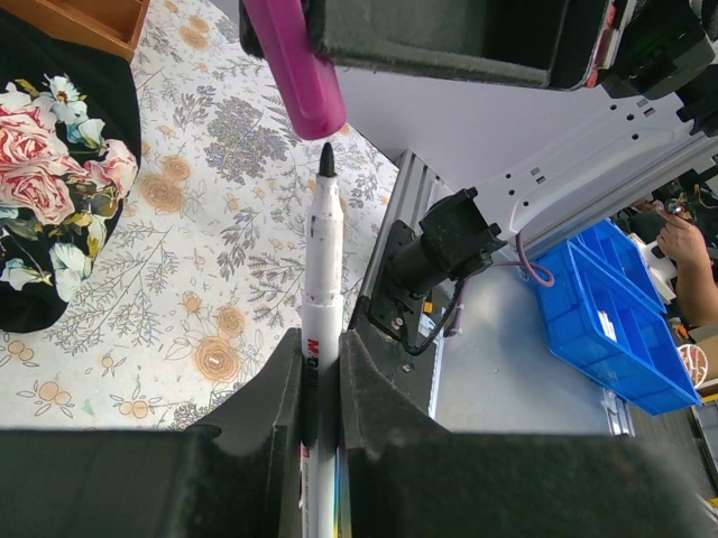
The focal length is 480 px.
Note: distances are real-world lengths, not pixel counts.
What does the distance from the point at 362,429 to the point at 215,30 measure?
28.11 inches

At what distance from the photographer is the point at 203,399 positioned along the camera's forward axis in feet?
1.23

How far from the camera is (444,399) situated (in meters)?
0.57

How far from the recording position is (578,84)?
130 mm

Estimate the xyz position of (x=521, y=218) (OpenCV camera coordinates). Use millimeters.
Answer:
(166, -53, 507)

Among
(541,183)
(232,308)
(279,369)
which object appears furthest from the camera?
(541,183)

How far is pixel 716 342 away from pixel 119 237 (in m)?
4.76

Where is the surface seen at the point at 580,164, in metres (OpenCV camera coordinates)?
(0.214, -0.102, 0.480)

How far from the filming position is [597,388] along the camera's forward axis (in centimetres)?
85.9

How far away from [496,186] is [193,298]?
32.7cm

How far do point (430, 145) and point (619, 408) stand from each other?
574mm

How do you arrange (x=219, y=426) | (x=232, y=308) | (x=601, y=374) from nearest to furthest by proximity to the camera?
(x=219, y=426) → (x=232, y=308) → (x=601, y=374)

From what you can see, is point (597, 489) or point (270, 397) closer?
point (597, 489)

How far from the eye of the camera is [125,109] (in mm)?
434

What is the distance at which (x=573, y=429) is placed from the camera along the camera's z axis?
73.3cm

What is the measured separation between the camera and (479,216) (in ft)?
1.73

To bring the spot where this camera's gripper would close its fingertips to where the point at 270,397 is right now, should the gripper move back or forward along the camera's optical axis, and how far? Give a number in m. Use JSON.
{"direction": "back", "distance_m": 0.060}

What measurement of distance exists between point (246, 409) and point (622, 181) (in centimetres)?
82.0

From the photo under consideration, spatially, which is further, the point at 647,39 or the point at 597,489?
the point at 647,39

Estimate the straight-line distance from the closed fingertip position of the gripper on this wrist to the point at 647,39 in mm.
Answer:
210

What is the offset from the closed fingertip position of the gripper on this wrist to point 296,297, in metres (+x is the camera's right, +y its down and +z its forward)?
(-0.053, 0.009, 0.350)

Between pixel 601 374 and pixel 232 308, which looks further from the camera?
pixel 601 374

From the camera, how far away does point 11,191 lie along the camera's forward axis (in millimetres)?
313

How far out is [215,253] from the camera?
458 millimetres

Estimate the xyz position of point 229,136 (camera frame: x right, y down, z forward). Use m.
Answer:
(-0.153, -0.157, 0.561)

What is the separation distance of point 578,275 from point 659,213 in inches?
28.65

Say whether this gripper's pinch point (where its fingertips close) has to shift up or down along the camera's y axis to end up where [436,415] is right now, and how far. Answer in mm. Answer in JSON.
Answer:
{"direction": "down", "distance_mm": 143}
